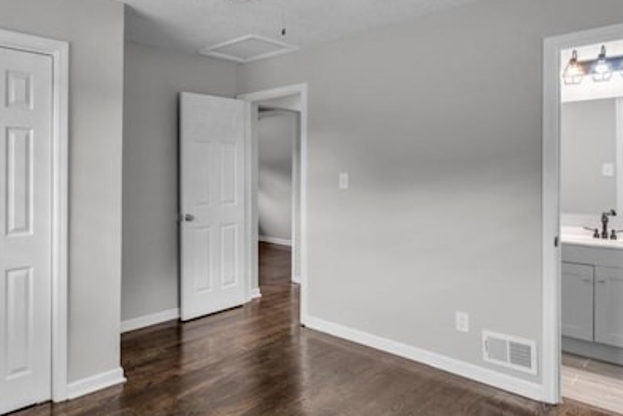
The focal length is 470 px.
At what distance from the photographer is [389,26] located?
3.52m

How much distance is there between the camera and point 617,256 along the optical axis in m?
3.62

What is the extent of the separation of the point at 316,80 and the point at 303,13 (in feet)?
2.80

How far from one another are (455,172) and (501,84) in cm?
61

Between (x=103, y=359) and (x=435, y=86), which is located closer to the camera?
(x=103, y=359)

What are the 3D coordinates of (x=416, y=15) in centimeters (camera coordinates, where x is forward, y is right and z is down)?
(332, 71, -135)

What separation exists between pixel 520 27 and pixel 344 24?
3.73ft

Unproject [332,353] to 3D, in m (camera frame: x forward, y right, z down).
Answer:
(3.59, 0.12, 1.06)

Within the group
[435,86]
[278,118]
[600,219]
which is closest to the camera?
[435,86]

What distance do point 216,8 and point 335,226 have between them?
6.32 ft

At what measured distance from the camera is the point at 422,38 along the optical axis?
133 inches

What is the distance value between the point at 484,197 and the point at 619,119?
1654 mm

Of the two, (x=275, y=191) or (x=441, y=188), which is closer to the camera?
(x=441, y=188)

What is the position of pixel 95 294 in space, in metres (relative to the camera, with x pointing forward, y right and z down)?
(2.77, -1.35, 0.54)

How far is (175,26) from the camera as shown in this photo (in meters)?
3.26

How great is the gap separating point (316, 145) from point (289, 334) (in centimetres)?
158

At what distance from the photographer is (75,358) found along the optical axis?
106 inches

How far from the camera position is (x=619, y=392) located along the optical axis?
3.26 meters

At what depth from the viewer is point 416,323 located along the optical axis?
3542 millimetres

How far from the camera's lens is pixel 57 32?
246cm

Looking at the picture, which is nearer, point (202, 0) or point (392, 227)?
point (202, 0)

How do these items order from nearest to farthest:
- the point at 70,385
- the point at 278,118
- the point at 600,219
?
the point at 70,385 < the point at 600,219 < the point at 278,118

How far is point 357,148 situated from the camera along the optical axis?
3.75 meters
